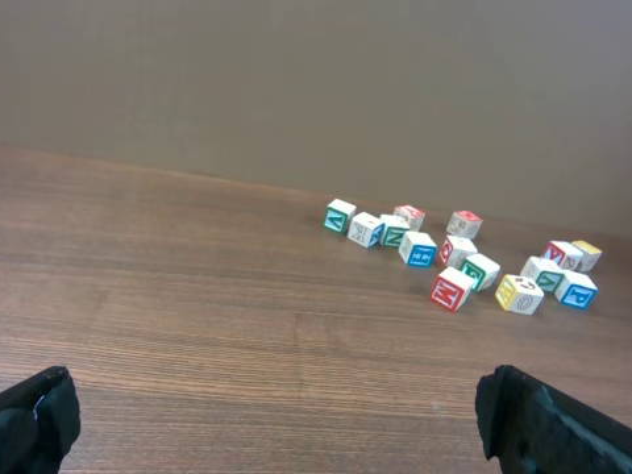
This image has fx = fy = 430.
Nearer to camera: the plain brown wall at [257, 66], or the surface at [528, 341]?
surface at [528, 341]
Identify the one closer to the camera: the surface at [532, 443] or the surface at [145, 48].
surface at [532, 443]
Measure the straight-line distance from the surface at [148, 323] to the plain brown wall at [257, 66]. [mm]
361
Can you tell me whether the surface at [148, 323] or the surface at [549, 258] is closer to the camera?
surface at [148, 323]
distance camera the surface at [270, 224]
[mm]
521
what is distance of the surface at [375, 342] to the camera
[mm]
380
